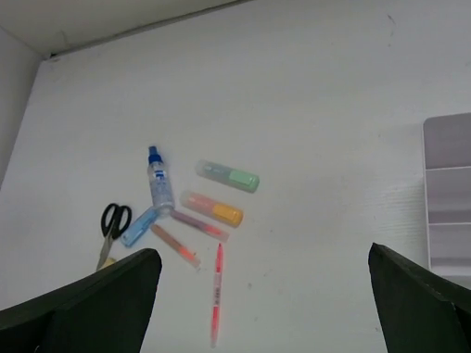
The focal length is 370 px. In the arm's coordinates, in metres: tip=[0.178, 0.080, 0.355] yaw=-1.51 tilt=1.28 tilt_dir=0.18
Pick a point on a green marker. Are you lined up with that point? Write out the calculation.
Green marker: pixel (223, 174)
Where the gripper would land if lowered vertically: (375, 319)
Error right in the picture ~ -0.205 m
Error up in the picture ~ 0.223 m
Picture right, in the arm's axes = (cos(yaw), sin(yaw)) = (cos(-1.51), sin(-1.51)) = (0.061, -0.998)
Picture up, in the arm's axes = (-sin(yaw), cos(yaw)) = (0.998, 0.061)
Move = error right * picture right + error up * picture up = -0.205 * (0.061, -0.998) + 0.223 * (0.998, 0.061) = (0.210, 0.218) m
Goal = tip + move = (0.178, 0.080) + (0.210, 0.218) = (0.388, 0.298) m
Distance to move = sqrt(0.210**2 + 0.218**2) = 0.303 m
Lined up (within 0.02 m)? 0.303 >= 0.02, so no
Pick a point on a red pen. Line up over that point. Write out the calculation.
Red pen: pixel (220, 251)
Where the gripper would land if lowered vertically: (375, 319)
Error right in the picture ~ -0.214 m
Error up in the picture ~ 0.104 m
Picture right, in the arm's axes = (cos(yaw), sin(yaw)) = (cos(-1.51), sin(-1.51)) = (0.061, -0.998)
Picture up, in the arm's axes = (-sin(yaw), cos(yaw)) = (0.998, 0.061)
Move = error right * picture right + error up * picture up = -0.214 * (0.061, -0.998) + 0.104 * (0.998, 0.061) = (0.091, 0.220) m
Goal = tip + move = (0.178, 0.080) + (0.091, 0.220) = (0.269, 0.300) m
Distance to move = sqrt(0.091**2 + 0.220**2) = 0.238 m
Lined up before moving (within 0.02 m)? 0.238 >= 0.02, so no
